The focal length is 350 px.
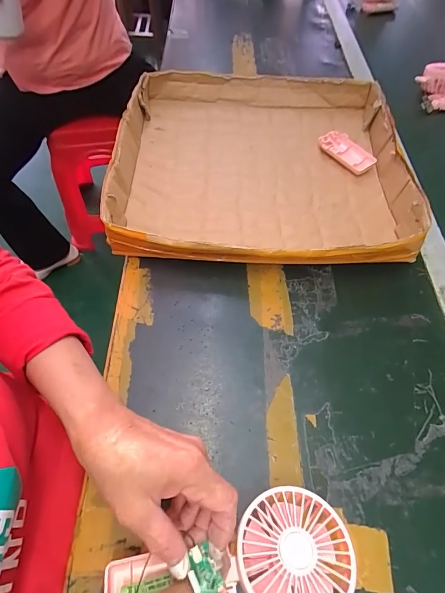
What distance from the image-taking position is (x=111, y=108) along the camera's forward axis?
101.8 centimetres

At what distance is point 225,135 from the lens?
0.582 m

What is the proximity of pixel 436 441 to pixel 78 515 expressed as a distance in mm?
348

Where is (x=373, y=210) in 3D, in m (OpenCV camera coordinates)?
(0.219, -0.124, 0.500)

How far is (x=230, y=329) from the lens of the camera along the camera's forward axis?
0.404 meters

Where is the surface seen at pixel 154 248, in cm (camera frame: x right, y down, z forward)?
(-8.4, -5.9, 42.1)

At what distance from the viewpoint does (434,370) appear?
38.9cm

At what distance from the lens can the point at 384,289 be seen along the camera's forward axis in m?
0.438

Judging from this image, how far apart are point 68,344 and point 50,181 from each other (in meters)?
0.978

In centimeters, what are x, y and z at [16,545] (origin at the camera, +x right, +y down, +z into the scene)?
(-14.8, 17.8, 24.8)

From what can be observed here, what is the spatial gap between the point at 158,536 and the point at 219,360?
0.588 feet

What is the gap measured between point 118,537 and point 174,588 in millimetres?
80

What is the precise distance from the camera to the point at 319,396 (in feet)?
1.216

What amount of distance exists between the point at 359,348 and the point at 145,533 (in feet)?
0.943

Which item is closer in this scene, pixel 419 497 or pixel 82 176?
pixel 419 497

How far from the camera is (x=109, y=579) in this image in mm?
262

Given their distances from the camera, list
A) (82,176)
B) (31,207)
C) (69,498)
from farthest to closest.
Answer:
1. (82,176)
2. (31,207)
3. (69,498)

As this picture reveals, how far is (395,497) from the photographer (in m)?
0.323

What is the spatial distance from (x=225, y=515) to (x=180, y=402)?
0.446 feet

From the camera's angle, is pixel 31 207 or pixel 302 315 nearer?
pixel 302 315

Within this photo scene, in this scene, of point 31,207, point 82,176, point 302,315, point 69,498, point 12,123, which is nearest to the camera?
point 69,498

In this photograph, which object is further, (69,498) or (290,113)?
(290,113)

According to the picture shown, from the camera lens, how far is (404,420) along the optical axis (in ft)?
1.180
